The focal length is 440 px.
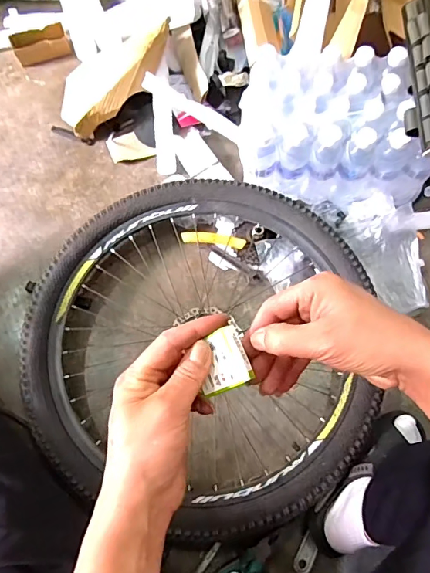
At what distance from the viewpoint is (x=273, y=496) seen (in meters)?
0.697

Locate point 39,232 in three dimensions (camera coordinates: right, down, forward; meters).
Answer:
(-0.380, -0.116, 0.961)

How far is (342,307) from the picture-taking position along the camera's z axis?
30.8 centimetres

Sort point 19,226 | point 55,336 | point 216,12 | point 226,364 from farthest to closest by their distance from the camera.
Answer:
point 216,12 > point 19,226 > point 55,336 > point 226,364

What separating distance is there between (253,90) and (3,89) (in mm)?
658

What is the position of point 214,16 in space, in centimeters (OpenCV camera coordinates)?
(-0.1, -64.4, 106.6)

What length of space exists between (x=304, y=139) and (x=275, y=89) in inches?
5.64

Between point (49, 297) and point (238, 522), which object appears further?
point (49, 297)

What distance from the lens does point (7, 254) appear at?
94.8 cm

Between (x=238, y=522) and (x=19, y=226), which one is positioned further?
(x=19, y=226)

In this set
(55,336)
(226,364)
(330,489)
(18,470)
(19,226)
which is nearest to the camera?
(226,364)

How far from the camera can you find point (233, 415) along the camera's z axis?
2.617 feet

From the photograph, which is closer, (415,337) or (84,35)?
(415,337)

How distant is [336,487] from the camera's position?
2.323ft

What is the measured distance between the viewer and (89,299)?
88.3 cm

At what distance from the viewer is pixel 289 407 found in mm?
807

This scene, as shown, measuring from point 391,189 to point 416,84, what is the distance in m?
0.205

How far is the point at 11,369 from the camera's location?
86.3 cm

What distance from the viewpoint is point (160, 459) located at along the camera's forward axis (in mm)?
294

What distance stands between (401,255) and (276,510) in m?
0.556

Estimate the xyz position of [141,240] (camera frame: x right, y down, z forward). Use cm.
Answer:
(-15.7, -9.8, 94.2)

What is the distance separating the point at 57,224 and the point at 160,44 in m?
0.450

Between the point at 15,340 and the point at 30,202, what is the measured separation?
0.314 meters
